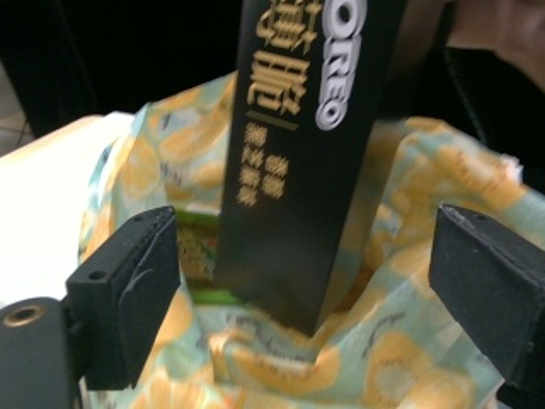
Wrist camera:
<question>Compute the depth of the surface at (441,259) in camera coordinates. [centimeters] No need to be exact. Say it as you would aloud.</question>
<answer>ten centimetres</answer>
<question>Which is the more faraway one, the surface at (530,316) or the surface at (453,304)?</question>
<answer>the surface at (453,304)</answer>
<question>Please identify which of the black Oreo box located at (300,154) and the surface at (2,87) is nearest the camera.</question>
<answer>the black Oreo box located at (300,154)</answer>
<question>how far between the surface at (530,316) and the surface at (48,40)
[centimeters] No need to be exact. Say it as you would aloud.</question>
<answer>one hundred fifty-one centimetres</answer>
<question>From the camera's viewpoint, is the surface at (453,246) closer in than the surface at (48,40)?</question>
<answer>yes</answer>
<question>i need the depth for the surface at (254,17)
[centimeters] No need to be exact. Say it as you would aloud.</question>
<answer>thirteen centimetres</answer>
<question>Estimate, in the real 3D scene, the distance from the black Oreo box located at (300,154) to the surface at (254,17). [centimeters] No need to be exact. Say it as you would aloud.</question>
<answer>five centimetres</answer>
